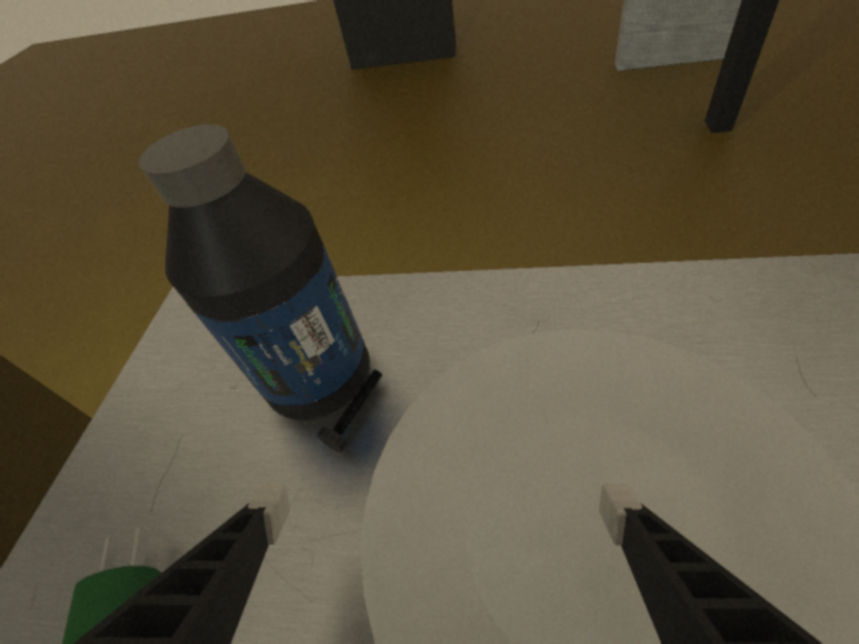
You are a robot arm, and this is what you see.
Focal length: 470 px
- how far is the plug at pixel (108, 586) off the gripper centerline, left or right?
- left: 12.3cm
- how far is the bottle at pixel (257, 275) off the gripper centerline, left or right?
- left: 6.7cm
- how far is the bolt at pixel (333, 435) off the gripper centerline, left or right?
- left: 4.9cm
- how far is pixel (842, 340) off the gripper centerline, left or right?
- right: 18.9cm
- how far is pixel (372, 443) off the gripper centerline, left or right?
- left: 3.3cm
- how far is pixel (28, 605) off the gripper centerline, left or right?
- left: 17.4cm
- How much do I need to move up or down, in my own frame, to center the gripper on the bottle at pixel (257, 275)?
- up: 6.6cm
